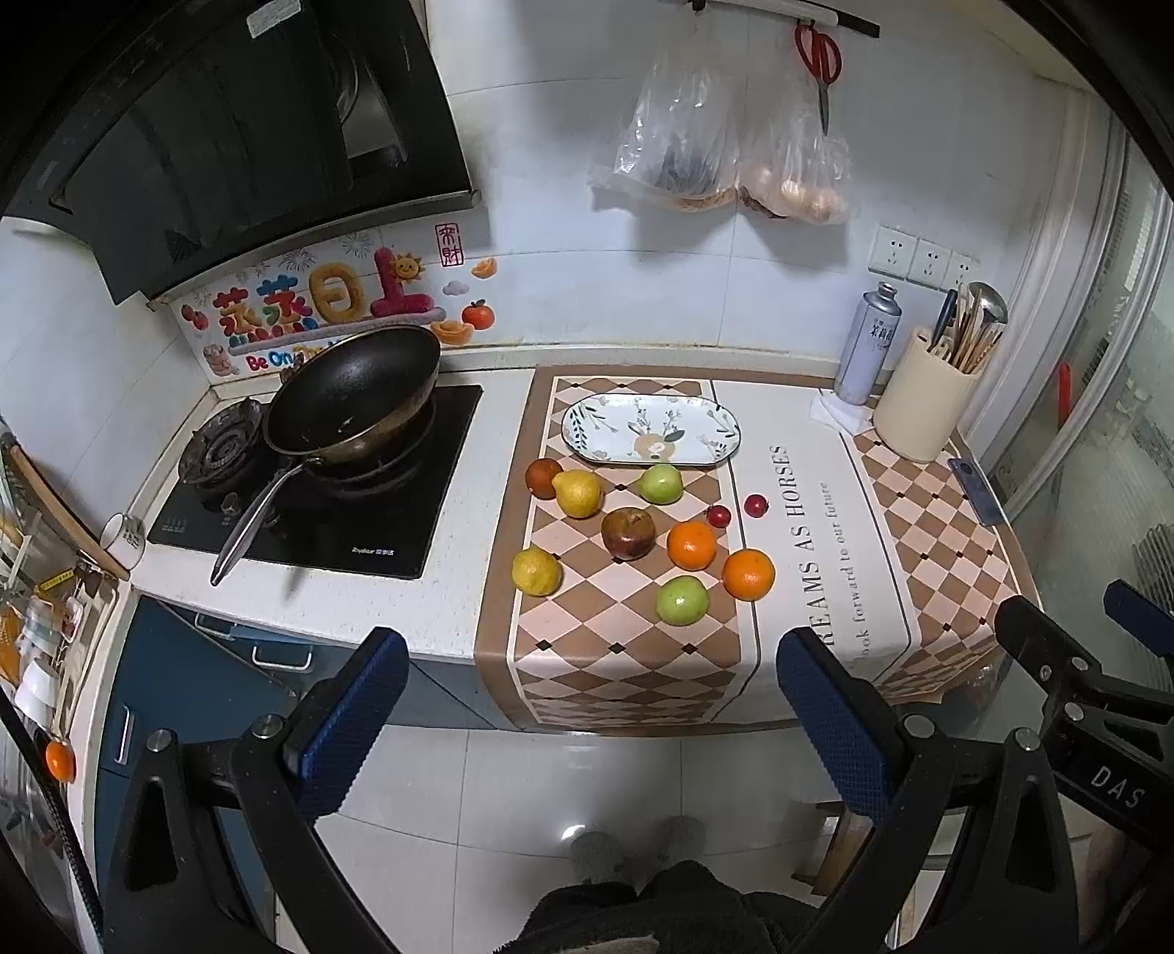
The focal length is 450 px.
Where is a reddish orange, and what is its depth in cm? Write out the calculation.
Location: (690, 544)
Edges: (666, 545), (716, 545)
Apparent size = 716 - 666 = 50 px
Actual size ≈ 6.1 cm
Distance from the camera = focal length * actual size / apparent size = 450 * 6.1 / 50 = 54.9 cm
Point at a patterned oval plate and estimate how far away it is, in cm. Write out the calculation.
Location: (605, 428)
Edges: (562, 427), (739, 431)
Apparent size = sqrt((739 - 562)^2 + (431 - 427)^2) = 177 px
Actual size ≈ 27.9 cm
Distance from the camera = focal length * actual size / apparent size = 450 * 27.9 / 177 = 70.9 cm
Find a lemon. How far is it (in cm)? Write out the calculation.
Location: (536, 571)
Edges: (513, 561), (559, 584)
Apparent size = sqrt((559 - 513)^2 + (584 - 561)^2) = 51 px
Actual size ≈ 6.0 cm
Distance from the camera = focal length * actual size / apparent size = 450 * 6.0 / 51 = 52.9 cm
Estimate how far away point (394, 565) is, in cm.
56.1
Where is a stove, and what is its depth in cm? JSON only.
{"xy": [356, 518], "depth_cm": 61.2}
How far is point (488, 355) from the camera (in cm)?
81.9
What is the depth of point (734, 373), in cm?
81.1
